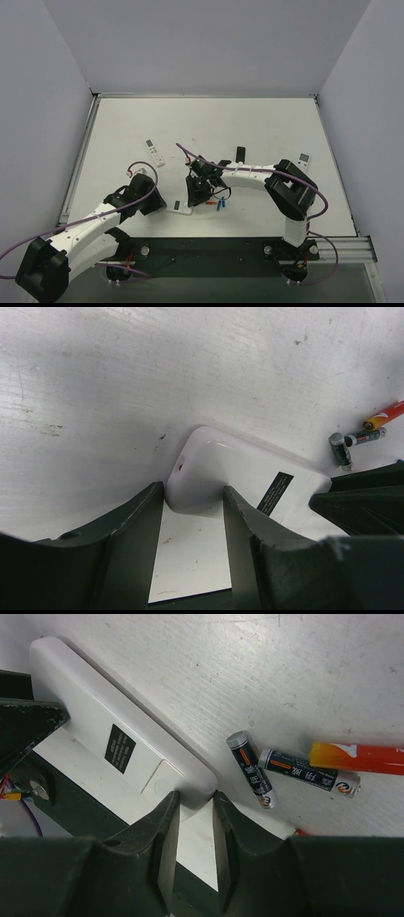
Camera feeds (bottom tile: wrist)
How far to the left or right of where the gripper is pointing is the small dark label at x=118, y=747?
1.8 in left
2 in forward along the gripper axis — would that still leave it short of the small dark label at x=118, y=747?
No
